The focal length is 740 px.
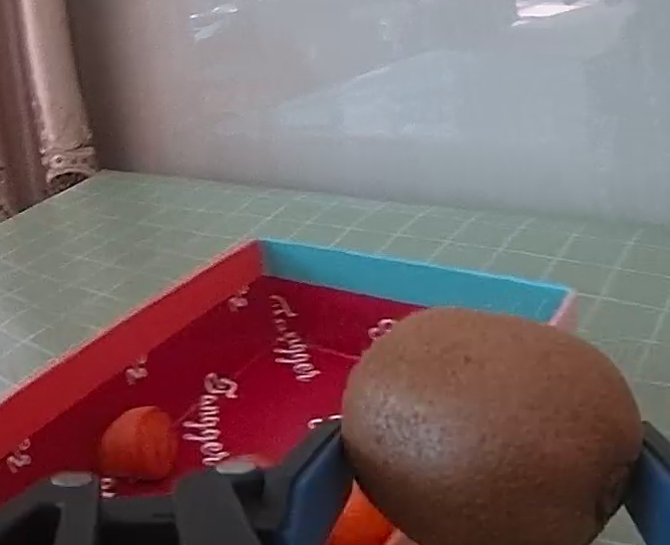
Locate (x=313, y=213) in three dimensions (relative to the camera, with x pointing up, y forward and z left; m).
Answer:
(0.043, 0.541, 0.016)

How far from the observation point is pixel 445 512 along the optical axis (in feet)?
0.347

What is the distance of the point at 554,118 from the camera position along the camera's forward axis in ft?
1.579

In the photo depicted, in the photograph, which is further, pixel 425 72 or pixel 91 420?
pixel 425 72

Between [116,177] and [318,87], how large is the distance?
0.239m

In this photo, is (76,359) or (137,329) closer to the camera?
(76,359)

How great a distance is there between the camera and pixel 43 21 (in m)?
0.687

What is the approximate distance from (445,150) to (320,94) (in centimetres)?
11.9

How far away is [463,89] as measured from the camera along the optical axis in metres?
0.514

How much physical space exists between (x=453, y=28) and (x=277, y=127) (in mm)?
193

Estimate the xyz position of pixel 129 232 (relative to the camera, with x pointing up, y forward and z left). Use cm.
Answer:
(3.0, 56.1, 15.9)

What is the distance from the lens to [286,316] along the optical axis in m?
0.376

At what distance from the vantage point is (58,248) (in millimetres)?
554

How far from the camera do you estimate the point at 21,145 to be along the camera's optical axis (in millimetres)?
747

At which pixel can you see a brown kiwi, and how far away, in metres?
[490,442], 0.103 metres

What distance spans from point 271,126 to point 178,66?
0.125 meters

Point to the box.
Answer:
(34, 437)

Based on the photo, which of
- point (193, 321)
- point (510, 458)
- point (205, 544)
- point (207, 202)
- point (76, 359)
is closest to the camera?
point (205, 544)

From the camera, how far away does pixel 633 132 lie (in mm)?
450
